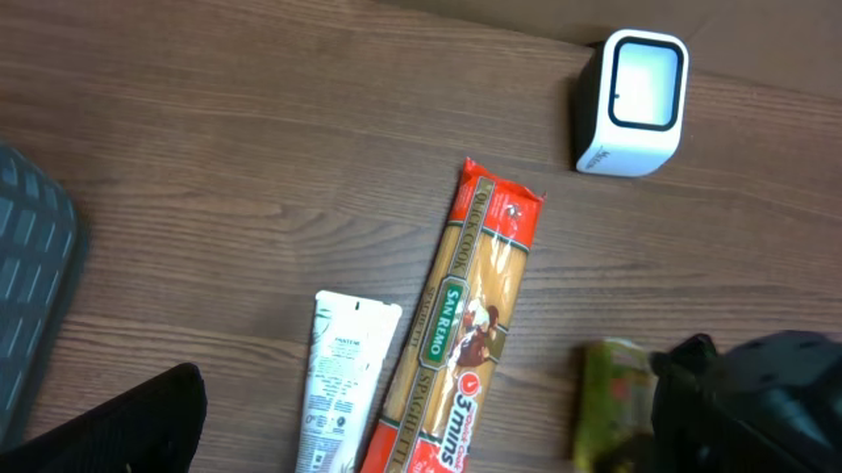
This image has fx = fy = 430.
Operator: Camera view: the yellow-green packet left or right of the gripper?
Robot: right
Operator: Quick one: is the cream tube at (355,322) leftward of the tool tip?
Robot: Yes.
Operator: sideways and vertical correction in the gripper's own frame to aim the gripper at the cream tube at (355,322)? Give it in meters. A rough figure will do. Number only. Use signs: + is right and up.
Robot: [-0.06, -0.16]
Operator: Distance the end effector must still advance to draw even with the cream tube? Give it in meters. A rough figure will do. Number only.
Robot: 0.23
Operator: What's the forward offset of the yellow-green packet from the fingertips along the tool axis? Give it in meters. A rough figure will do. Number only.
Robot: 0.20
